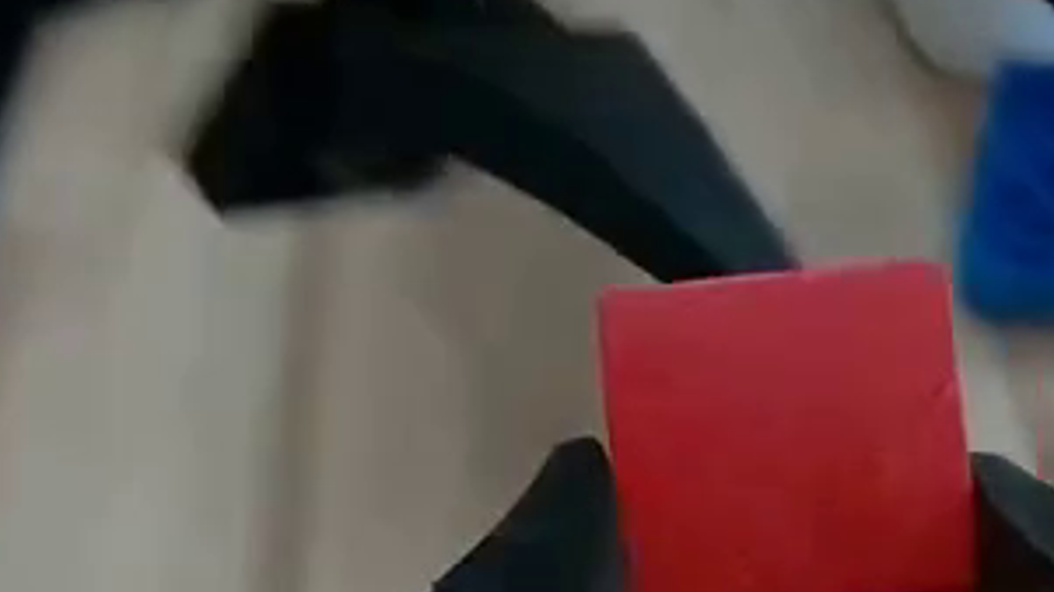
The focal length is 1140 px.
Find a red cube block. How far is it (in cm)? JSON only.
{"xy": [779, 373], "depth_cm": 9.6}
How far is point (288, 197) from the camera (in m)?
0.195
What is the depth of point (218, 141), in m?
0.174
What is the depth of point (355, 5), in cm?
16.3
